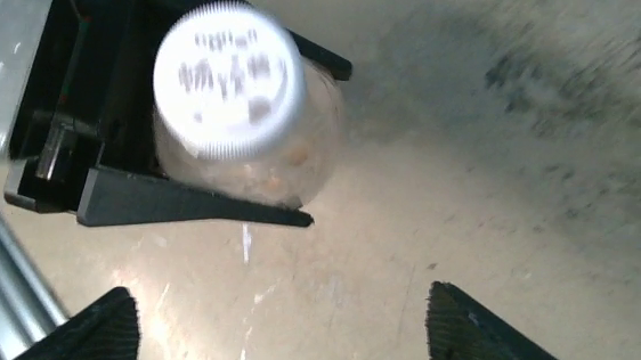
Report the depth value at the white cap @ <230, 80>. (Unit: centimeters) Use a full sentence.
The distance between the lens and the white cap @ <230, 80> is 8.2 centimeters.

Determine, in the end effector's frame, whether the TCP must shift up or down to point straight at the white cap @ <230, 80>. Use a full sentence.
For pointing at the white cap @ <230, 80>, the required vertical shift in gripper coordinates is up.

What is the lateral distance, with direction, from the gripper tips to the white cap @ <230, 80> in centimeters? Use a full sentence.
In the left-right direction, the white cap @ <230, 80> is displaced from the claw by 1.0 centimeters left.

